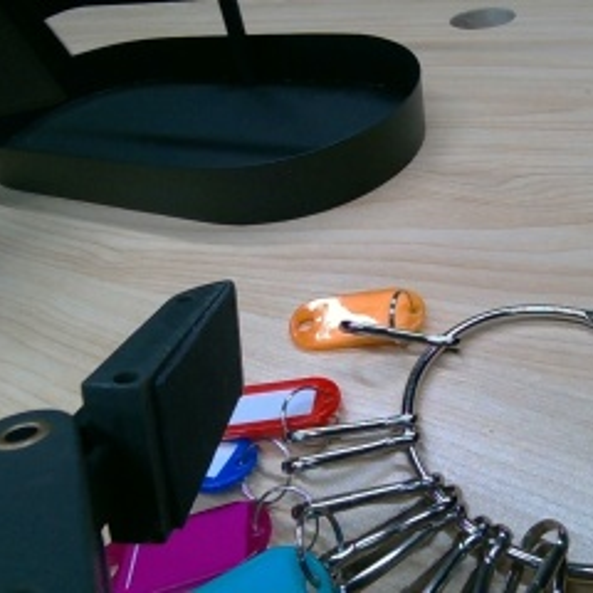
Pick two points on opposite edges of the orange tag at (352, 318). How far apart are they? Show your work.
Actual span ≈ 4.8 cm
Opposite edges: (289, 325), (424, 312)
Apparent span = √((424 - 289)² + (325 - 312)²) = 136 px
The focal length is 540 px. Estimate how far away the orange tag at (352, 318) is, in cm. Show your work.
Depth = focal length · actual span / apparent span = 540 · 4.8 / 136 = 19.1 cm
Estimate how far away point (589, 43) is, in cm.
34.5
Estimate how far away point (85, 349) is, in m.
0.201
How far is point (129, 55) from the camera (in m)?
0.395
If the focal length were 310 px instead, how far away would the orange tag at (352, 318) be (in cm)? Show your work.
Depth = focal length · actual span / apparent span = 310 · 4.8 / 136 = 10.9 cm
